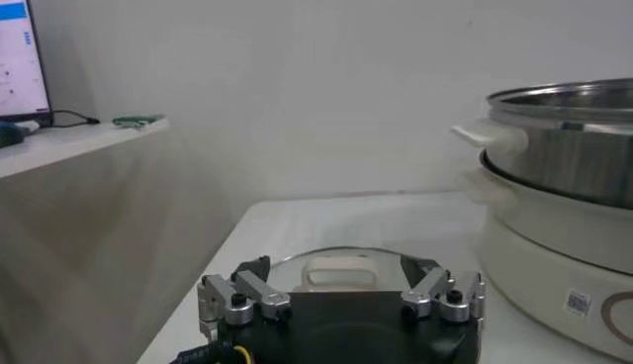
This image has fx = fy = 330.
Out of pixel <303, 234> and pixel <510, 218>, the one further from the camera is pixel <303, 234>.
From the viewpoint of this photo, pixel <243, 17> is 0.616 metres away.
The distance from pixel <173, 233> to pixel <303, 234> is 0.390 metres.
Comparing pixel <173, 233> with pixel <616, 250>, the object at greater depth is pixel <173, 233>.
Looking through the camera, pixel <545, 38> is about 0.577 metres away.
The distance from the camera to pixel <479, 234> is 0.508 metres.
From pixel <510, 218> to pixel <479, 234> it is 0.198 metres.
